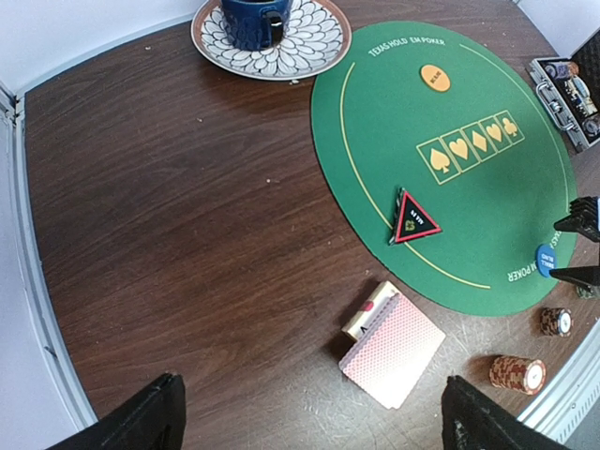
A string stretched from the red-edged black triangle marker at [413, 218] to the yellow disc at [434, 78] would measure 23.9 cm.
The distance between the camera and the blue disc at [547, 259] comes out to 36.8 cm.
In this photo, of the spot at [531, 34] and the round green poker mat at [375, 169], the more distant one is the spot at [531, 34].
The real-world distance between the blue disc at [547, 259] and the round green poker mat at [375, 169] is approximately 29.3 cm.
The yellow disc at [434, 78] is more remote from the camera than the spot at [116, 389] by 15.5 cm.
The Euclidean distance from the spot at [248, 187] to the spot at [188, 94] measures 14.5 cm.
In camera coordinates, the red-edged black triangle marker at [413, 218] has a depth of 33.3 cm.
